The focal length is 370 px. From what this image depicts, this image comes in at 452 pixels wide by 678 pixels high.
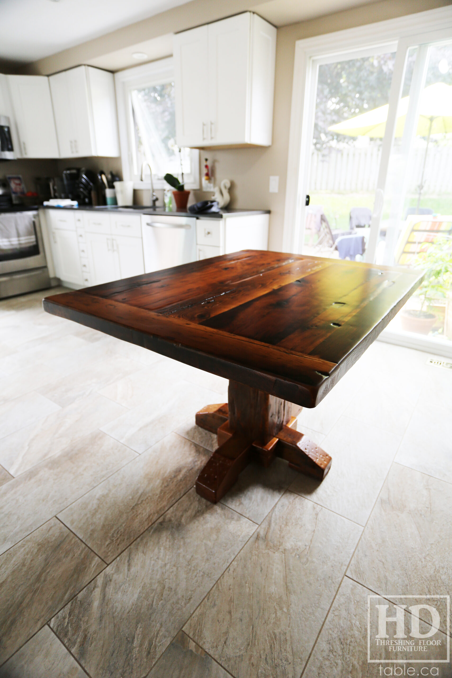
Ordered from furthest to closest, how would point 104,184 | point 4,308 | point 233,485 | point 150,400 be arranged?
point 104,184
point 4,308
point 150,400
point 233,485

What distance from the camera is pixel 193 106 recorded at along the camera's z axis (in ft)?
9.78

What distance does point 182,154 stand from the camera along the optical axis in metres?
3.65

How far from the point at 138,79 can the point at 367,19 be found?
2.26 metres

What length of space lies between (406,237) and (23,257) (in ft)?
11.9

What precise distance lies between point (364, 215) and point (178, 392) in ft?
6.69

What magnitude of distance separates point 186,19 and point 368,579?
11.9ft

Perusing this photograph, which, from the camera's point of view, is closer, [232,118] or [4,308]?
[232,118]

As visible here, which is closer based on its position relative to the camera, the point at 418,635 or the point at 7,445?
the point at 418,635

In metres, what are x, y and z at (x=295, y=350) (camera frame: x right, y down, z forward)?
(0.16, 0.03, 0.84)

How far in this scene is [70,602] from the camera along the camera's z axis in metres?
1.05

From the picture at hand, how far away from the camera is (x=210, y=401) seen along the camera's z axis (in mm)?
2055

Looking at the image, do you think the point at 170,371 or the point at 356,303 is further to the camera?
the point at 170,371

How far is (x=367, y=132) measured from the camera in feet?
9.05

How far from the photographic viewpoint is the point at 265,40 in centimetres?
271

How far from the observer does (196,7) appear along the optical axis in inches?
108

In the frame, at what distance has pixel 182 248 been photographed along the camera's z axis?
3.07 metres

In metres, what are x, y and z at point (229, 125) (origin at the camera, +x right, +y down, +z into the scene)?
(0.02, -1.61, 2.83)

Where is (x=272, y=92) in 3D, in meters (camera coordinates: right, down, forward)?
(0.36, -1.93, 2.92)

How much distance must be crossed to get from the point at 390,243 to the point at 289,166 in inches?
39.6

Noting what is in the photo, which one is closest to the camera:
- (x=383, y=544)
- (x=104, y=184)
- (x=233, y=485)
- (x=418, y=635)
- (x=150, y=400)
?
(x=418, y=635)

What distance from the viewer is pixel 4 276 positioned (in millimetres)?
3738

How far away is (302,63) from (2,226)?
9.85 feet
